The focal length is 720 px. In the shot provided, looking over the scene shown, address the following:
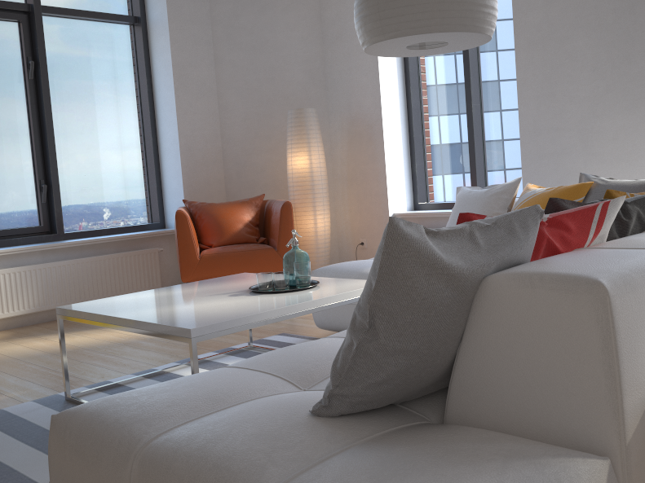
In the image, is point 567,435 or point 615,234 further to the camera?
point 615,234

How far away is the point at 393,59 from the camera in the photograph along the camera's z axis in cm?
621

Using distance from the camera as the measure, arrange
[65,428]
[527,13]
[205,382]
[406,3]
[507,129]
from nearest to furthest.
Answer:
[65,428], [205,382], [406,3], [527,13], [507,129]

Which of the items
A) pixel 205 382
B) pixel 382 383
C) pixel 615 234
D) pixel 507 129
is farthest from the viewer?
pixel 507 129

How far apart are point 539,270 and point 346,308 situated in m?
2.70

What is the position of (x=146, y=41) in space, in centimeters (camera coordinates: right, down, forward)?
(-157, -178, 646)

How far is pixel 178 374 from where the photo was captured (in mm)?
3668

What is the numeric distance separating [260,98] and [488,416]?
5445 millimetres

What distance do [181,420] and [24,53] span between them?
5.03 meters

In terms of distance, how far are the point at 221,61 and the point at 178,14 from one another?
1.79 ft

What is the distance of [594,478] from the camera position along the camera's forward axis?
4.03 feet

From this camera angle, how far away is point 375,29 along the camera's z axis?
112 inches

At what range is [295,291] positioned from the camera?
3242mm

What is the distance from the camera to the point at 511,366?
1.42 m

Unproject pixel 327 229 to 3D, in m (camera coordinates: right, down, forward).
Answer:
(0.04, -0.11, 6.22)

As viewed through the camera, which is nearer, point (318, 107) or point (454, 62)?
point (454, 62)

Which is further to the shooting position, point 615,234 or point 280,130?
point 280,130

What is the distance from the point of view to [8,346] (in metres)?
4.80

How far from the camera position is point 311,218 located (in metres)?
6.13

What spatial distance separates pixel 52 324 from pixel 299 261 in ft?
9.67

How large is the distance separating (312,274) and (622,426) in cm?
304

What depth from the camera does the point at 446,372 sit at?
1.56 m

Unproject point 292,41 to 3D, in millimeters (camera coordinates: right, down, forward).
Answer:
(-273, -1809, 6525)
